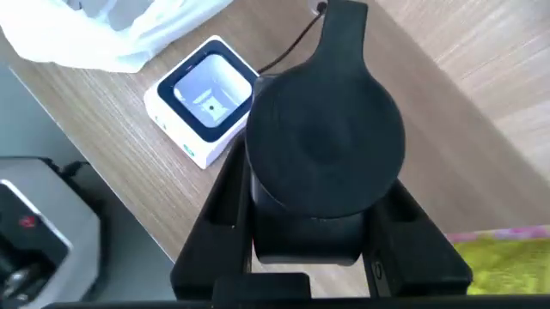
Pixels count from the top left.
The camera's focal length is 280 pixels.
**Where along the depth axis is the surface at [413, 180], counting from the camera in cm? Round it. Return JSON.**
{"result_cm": 38}

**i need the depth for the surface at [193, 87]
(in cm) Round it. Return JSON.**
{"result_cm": 30}

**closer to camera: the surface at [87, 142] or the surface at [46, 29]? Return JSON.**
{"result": "surface at [46, 29]"}

